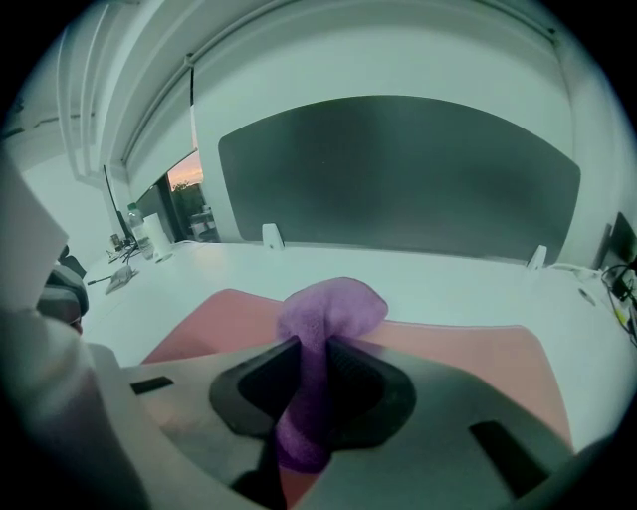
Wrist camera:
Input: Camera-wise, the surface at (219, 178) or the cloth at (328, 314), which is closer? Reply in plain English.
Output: The cloth at (328, 314) is closer to the camera.
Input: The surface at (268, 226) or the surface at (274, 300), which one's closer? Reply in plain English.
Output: the surface at (274, 300)
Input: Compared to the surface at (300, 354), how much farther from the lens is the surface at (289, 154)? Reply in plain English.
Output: That's about 11.4 centimetres.
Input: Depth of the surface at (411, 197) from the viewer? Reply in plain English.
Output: Roughly 19.6 centimetres from the viewpoint.
